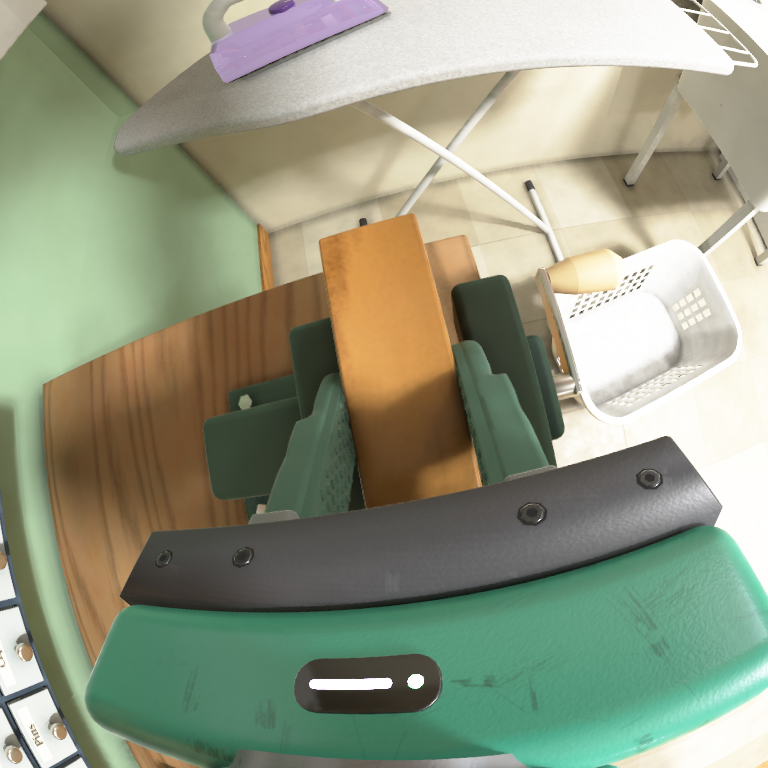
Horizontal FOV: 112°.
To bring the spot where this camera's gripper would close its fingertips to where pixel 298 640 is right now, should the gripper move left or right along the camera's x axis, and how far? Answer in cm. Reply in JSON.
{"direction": "left", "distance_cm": 2.0}

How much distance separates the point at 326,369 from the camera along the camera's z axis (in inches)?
7.41

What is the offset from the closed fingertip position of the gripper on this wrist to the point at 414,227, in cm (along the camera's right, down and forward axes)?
(0.4, -5.7, -1.2)

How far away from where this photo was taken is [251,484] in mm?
241

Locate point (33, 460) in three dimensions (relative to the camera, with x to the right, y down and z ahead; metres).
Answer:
(-0.480, 0.105, 0.382)

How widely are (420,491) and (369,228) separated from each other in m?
0.099

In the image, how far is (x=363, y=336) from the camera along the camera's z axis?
0.138 metres

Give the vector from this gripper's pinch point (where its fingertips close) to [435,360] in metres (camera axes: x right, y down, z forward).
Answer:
(0.010, -0.006, -0.020)

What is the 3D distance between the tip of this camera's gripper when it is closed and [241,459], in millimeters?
147

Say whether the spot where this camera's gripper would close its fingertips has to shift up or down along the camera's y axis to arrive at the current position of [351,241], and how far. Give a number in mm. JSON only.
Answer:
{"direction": "up", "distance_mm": 53}

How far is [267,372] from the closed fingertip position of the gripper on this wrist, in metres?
0.211

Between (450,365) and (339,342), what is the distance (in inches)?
1.58

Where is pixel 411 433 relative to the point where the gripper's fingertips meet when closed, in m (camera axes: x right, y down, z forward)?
(0.001, 0.018, -0.022)

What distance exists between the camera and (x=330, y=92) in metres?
0.417

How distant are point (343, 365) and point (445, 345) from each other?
36 millimetres

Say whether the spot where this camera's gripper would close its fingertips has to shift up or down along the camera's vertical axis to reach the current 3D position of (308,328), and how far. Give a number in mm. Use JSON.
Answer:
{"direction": "up", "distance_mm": 26}

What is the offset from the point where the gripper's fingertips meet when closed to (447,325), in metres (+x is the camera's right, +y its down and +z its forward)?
(0.042, -0.045, 0.154)

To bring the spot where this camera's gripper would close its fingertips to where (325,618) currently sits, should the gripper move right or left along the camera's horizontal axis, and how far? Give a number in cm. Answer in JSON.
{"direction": "left", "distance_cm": 1.6}

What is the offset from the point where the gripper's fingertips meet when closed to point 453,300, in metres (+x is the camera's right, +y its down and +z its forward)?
(0.025, -0.038, 0.031)

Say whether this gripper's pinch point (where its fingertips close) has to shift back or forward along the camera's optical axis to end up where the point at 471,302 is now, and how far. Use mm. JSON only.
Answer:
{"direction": "forward", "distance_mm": 26}
